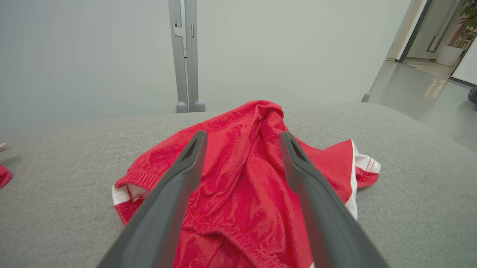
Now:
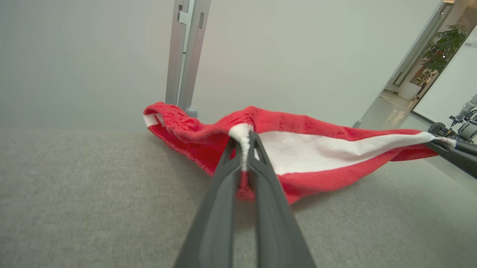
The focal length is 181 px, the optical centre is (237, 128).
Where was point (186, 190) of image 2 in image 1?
hidden
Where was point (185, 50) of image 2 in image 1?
[185, 55]
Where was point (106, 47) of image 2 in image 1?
[130, 64]
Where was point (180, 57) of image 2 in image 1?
[183, 61]
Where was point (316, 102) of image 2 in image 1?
[314, 81]
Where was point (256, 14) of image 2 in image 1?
[236, 16]
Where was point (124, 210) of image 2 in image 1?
[139, 143]
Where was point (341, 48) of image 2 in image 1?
[326, 26]
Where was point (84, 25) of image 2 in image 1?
[113, 52]
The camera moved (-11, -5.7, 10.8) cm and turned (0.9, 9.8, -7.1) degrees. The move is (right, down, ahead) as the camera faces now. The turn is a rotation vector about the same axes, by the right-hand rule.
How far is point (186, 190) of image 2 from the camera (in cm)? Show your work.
Same point in image 1: hidden, so can't triangulate
Estimated depth ≈ 16.7 cm
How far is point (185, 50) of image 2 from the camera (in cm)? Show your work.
Same point in image 1: (185, 55)
Lens distortion: small
Corrected for the turn = (185, 55) rotated by (-0.9, -9.8, 7.1) degrees = (160, 46)
Shift in x = 160 - 185 = -25 px
Pixels from centre = 160 - 237 = -77 px
Depth = (focal length · move right - pixels from centre · move ahead) / shift = (181 · (-11) - (-77) · 10.8) / (-25) = (-1991 - (-831.6)) / (-25) = -1159.4 / (-25) = 46.4 cm
